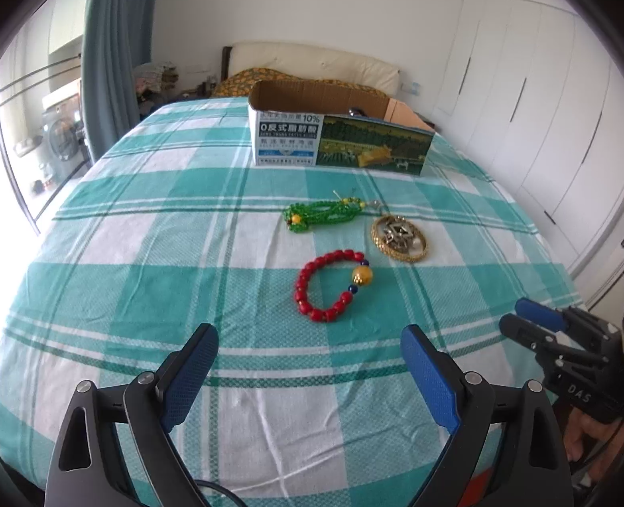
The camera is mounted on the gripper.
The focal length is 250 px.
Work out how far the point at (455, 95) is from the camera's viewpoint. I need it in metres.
about 1.966m
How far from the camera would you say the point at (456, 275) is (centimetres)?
about 23.1cm
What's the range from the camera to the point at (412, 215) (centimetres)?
about 29.2cm
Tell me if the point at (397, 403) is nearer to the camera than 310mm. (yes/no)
yes
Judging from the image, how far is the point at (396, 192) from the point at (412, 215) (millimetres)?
about 50mm
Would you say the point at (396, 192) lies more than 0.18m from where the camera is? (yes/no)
yes
